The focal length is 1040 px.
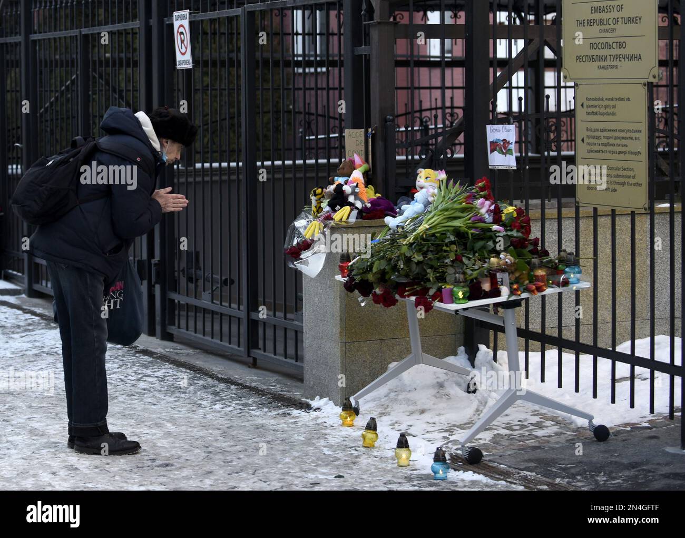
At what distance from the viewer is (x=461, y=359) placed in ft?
21.5

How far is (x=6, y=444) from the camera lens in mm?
5707

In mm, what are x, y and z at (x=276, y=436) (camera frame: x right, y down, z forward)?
(-367, 935, 5812)

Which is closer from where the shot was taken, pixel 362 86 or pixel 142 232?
pixel 142 232

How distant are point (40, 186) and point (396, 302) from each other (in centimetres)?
195

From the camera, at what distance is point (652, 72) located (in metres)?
5.16

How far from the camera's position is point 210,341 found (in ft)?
27.4

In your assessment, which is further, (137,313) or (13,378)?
(13,378)

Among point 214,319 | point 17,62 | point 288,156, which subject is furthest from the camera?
point 288,156

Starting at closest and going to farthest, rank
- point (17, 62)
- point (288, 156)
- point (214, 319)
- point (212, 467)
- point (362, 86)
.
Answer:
point (212, 467) → point (362, 86) → point (214, 319) → point (17, 62) → point (288, 156)

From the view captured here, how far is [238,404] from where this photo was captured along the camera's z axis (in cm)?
661

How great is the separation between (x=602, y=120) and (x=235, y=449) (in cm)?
262

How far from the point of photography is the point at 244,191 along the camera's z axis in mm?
7918

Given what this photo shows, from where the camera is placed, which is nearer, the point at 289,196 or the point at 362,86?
the point at 362,86

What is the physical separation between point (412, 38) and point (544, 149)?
1.04 meters

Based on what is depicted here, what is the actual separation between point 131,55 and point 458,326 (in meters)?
4.27

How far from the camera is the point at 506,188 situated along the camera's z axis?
10.5 meters

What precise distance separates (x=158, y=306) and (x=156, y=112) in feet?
11.8

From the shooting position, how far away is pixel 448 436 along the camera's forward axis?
5.68 m

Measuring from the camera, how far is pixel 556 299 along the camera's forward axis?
7.30 m

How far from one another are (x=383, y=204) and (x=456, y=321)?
93 cm

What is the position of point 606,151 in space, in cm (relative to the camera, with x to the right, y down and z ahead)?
(140, -62, 550)

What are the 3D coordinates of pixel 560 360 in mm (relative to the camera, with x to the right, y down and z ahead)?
(1276, 533, 6070)
